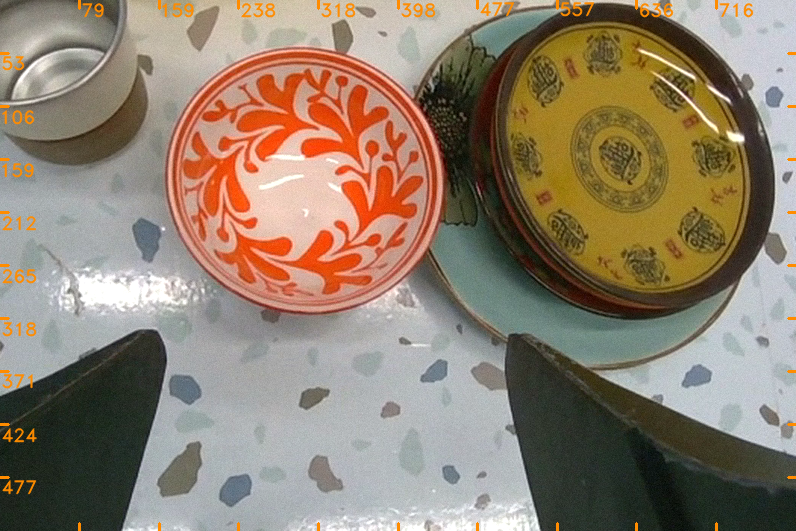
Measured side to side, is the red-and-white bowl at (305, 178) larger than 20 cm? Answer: No.
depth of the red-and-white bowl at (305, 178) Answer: Around 28.7 cm.
